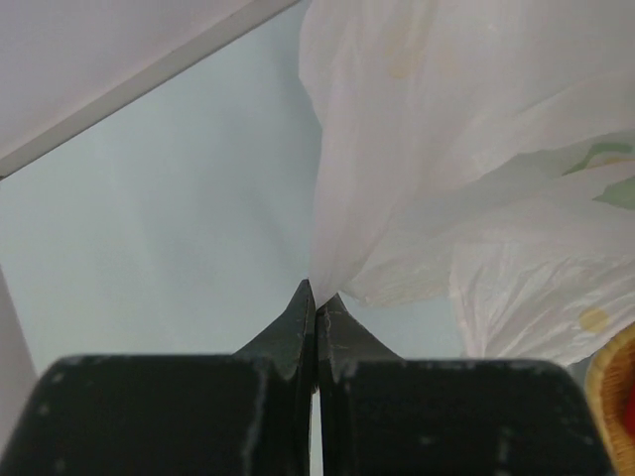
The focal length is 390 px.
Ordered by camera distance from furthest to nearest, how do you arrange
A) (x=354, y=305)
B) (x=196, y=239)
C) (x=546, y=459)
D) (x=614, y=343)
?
(x=196, y=239), (x=354, y=305), (x=614, y=343), (x=546, y=459)

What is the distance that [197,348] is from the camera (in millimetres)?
397

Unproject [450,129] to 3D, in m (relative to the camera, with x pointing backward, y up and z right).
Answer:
(-0.284, 0.079, 0.098)

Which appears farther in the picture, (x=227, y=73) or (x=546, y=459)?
(x=227, y=73)

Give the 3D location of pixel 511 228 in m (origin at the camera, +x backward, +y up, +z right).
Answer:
(-0.291, 0.005, 0.147)

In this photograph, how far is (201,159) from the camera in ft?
1.27

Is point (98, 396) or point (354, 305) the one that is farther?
point (354, 305)

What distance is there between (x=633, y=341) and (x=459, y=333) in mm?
115

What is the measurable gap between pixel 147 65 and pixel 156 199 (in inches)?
5.63

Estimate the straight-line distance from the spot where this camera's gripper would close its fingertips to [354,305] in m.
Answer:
0.20

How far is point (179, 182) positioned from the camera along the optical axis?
396mm

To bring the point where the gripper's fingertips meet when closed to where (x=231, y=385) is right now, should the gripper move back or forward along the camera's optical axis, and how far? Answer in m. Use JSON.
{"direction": "back", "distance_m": 0.118}

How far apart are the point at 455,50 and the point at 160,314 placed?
14.64 inches

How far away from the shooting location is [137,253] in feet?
1.36

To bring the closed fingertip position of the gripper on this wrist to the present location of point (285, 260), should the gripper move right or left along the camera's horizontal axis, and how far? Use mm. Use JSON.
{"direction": "left", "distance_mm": 29}

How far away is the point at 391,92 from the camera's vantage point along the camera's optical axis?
0.29 m

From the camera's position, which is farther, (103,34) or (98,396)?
(103,34)

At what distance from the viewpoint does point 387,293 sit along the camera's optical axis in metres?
0.32

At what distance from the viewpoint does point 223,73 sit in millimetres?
376

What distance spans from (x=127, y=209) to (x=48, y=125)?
0.473ft

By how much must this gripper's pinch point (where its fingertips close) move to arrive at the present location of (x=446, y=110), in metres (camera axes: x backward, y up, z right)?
(-0.133, 0.110, 0.097)

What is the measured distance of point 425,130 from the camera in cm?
28.5

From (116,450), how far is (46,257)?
53.0cm

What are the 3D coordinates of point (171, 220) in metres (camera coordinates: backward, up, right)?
(-0.400, 0.016, -0.154)

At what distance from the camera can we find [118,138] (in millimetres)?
419

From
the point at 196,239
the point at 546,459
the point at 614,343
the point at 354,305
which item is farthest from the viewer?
the point at 196,239

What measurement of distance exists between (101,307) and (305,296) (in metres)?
0.40
